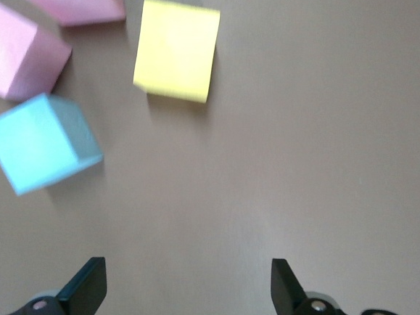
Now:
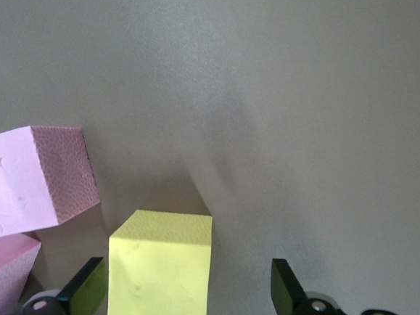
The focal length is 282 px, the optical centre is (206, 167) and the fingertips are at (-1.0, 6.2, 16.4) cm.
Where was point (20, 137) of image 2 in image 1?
out of view
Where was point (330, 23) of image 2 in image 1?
out of view
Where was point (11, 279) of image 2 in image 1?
[49, 61]
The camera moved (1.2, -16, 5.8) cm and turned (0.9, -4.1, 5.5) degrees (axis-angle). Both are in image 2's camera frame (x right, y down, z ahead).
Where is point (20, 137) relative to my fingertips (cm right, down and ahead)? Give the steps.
Same point in image 1: out of view, so can't triangulate
Depth by eye ≈ 15.9 cm
Right of the camera = (x − centre x) × depth ÷ focal length = (20 − 206) × 15.9 ÷ 282 = -10.5 cm
Down from the camera = (y − centre y) × depth ÷ focal length = (137 − 167) × 15.9 ÷ 282 = -1.7 cm
Offset = (right, down, depth) − fingertips = (-10.5, -1.7, 15.9) − (-1.0, 6.2, 16.4) = (-9.5, -7.9, -0.5) cm
Between the fingers? no
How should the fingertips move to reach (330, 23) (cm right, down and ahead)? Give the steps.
Same point in image 1: out of view, so can't triangulate
Depth by eye ≈ 20.0 cm
Right of the camera = (x − centre x) × depth ÷ focal length = (330 − 206) × 20.0 ÷ 282 = 8.8 cm
Down from the camera = (y − centre y) × depth ÷ focal length = (23 − 167) × 20.0 ÷ 282 = -10.2 cm
Offset = (right, down, depth) − fingertips = (8.8, -10.2, 20.0) − (-1.0, 6.2, 16.4) = (9.8, -16.4, 3.6) cm
Between the fingers? no
